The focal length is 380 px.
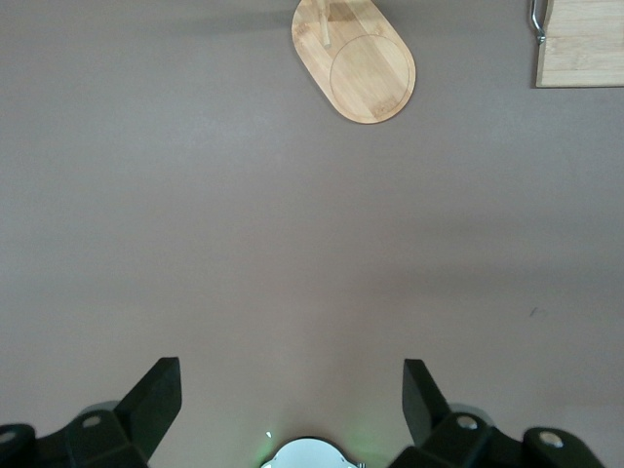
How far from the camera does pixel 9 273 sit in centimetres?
67.1

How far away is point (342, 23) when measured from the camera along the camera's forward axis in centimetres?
55.8

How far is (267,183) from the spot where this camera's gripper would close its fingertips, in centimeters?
48.3

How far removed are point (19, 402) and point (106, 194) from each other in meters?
0.450

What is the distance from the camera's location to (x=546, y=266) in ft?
2.025

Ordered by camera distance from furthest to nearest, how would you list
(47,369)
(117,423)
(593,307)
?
(47,369) > (593,307) > (117,423)

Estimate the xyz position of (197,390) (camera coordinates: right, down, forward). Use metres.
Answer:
(-0.217, 0.281, 0.694)

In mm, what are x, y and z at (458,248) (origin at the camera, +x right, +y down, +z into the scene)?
(236, 16, 620)

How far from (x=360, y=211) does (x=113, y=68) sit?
45.6cm

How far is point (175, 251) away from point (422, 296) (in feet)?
1.402

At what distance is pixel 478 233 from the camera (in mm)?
613

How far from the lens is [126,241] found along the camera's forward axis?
0.648m

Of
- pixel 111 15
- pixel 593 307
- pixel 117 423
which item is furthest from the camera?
pixel 593 307

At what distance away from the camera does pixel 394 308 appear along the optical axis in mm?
645

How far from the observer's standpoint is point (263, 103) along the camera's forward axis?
595 millimetres

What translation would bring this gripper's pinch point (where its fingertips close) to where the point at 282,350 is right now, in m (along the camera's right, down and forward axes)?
(-0.048, 0.137, 0.506)

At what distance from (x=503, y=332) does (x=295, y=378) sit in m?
0.370

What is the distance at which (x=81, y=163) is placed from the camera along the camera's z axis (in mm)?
628

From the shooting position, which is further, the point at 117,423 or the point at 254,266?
the point at 254,266

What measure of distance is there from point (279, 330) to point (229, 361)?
0.364 feet

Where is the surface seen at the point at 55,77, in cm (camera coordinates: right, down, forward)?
(-42.0, -26.0, 60.5)

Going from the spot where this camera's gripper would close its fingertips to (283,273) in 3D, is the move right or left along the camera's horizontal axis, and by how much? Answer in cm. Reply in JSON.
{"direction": "left", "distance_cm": 4.4}

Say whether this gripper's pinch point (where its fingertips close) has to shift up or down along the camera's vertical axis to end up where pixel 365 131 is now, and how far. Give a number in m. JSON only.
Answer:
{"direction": "up", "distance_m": 0.231}

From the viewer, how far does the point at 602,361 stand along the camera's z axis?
64.1cm

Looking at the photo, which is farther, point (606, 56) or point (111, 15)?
point (111, 15)

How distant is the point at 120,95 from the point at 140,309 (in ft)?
1.195

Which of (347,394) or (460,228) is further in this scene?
(347,394)
